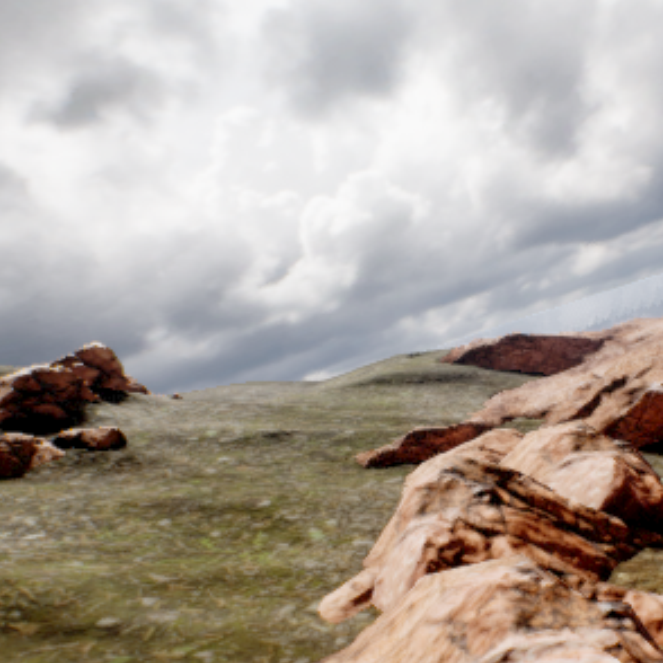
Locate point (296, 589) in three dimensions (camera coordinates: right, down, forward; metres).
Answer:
(-1.80, 14.71, 40.12)

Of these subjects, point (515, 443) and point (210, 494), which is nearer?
point (210, 494)

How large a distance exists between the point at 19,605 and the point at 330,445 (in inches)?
1562

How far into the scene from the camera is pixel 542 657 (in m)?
20.7

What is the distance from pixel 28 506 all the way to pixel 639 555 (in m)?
45.4

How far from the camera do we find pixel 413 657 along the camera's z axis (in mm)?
25297

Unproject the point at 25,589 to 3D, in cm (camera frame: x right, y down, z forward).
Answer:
(-1514, 1353, 3914)

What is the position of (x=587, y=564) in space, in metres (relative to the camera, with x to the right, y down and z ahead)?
(14.43, 13.27, 37.50)

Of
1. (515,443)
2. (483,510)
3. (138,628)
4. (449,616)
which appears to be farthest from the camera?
(515,443)

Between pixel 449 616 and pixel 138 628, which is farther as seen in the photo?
pixel 138 628

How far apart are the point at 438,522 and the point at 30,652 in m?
19.9

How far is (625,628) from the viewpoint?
75.4 ft

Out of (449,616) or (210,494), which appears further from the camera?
(210,494)

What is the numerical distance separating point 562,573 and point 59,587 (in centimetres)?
2619

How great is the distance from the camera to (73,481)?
65.9m

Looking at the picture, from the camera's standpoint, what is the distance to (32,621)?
36732 mm

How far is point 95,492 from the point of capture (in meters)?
61.9

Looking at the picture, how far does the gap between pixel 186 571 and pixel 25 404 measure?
4065 centimetres

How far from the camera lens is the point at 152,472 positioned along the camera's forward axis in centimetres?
6708

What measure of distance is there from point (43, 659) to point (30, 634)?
276 cm

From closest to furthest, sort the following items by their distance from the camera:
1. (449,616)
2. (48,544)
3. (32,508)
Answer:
1. (449,616)
2. (48,544)
3. (32,508)

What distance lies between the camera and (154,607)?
125 feet

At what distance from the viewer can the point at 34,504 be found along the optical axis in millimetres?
59848
